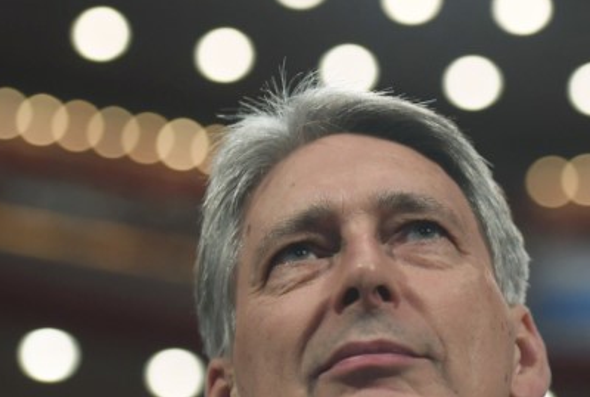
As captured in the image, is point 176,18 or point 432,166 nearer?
point 432,166

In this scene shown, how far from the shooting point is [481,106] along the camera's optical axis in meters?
16.5

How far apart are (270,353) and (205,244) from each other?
0.44 meters

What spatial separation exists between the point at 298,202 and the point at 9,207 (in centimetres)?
1282

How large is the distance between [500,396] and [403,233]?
32 cm

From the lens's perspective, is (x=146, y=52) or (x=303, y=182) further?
(x=146, y=52)

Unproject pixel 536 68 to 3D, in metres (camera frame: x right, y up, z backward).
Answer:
(2.54, 1.37, -16.13)

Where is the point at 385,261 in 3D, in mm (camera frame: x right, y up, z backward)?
(145, -102, -2468)

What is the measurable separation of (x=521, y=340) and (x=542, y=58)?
13.6 meters

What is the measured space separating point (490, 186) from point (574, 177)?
14.0 metres

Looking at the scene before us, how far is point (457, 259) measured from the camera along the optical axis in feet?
8.45

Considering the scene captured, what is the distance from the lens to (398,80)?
635 inches

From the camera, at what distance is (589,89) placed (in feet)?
53.4

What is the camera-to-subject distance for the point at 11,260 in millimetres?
14995

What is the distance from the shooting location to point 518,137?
16834 mm

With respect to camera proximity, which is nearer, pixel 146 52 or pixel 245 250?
pixel 245 250

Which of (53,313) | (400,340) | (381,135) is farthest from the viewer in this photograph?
(53,313)

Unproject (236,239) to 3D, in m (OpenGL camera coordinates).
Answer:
(-0.10, -0.07, -2.75)

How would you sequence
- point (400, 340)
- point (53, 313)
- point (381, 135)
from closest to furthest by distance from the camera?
point (400, 340), point (381, 135), point (53, 313)

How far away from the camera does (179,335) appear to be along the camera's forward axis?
15397 mm

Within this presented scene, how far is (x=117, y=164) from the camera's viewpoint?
15672mm

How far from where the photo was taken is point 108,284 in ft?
50.2

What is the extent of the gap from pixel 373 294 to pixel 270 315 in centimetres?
19
